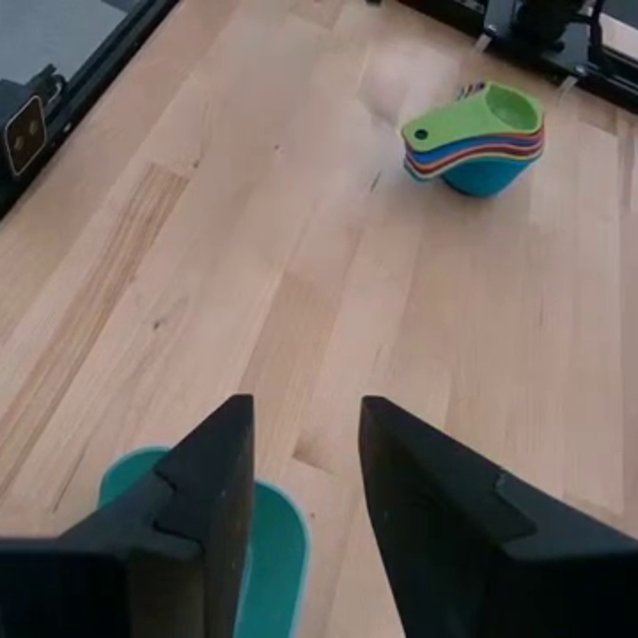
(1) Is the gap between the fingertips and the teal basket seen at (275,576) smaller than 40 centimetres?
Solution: yes
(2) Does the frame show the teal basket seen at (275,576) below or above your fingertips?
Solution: below
